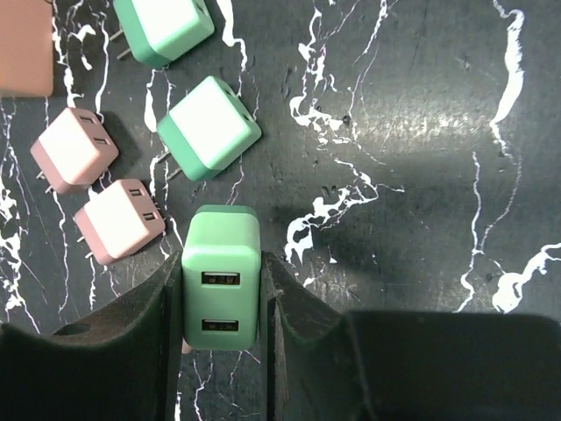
The green plug appears at a camera distance of 0.126 m.
In this photo, of the tabletop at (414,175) and the pink plugs, the one closer to the camera is the tabletop.
One of the pink plugs is approximately 0.051 m in width.
